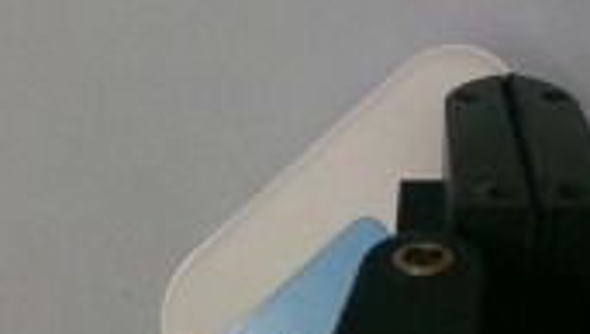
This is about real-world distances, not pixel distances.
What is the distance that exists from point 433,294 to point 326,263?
53 mm

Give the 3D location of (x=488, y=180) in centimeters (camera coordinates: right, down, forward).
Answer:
(2.0, 0.2, 7.7)

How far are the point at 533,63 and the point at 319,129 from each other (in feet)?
0.149

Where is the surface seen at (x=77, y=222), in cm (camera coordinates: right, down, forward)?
(-4.5, 1.1, 17.3)

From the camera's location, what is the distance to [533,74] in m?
0.140

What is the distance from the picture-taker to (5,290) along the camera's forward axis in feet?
0.578

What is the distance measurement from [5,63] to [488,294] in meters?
0.152

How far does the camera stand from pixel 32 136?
0.603 ft

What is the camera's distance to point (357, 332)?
0.062 m

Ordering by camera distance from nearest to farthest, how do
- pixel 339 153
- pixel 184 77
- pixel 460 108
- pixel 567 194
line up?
1. pixel 567 194
2. pixel 460 108
3. pixel 339 153
4. pixel 184 77

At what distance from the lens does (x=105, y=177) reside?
17.3 centimetres

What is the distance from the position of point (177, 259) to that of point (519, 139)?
9.3 centimetres

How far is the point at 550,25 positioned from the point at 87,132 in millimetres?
104

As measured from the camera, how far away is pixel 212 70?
16.9 centimetres

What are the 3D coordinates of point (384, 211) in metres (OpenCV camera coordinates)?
(0.014, 0.007, 0.115)

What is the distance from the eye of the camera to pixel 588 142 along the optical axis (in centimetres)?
8.1

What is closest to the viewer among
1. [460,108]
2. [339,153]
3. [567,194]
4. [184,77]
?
[567,194]

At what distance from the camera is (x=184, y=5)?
6.95 inches

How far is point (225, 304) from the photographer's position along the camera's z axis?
0.404ft

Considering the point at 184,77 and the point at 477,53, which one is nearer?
the point at 477,53

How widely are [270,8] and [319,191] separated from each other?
61mm

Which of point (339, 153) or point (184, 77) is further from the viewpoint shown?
point (184, 77)
